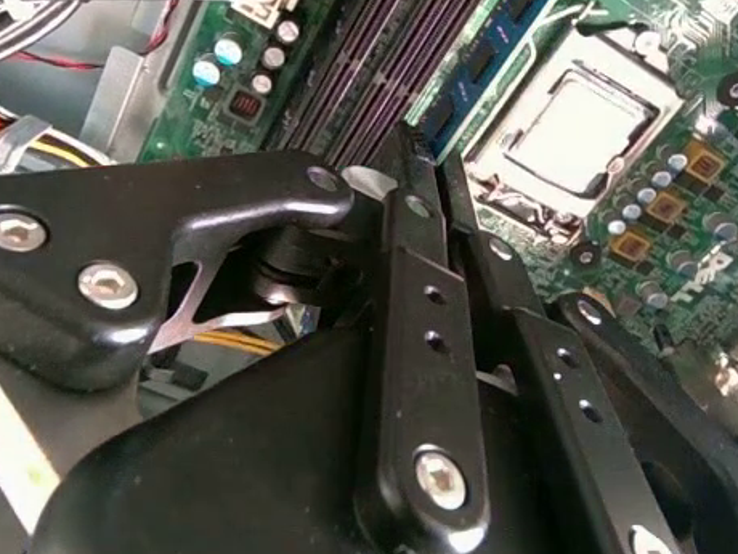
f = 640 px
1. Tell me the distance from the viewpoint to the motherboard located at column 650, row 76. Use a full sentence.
The estimated depth of the motherboard located at column 650, row 76 from the camera is 0.192 meters.
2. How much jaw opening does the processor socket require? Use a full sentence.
The physical width of the processor socket comes out to 0.065 meters.
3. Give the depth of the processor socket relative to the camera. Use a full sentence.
The distance from the camera to the processor socket is 0.199 meters.
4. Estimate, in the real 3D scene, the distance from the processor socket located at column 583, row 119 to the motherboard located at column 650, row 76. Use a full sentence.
Measured in 3D, the distance from the processor socket located at column 583, row 119 to the motherboard located at column 650, row 76 is 0.023 meters.
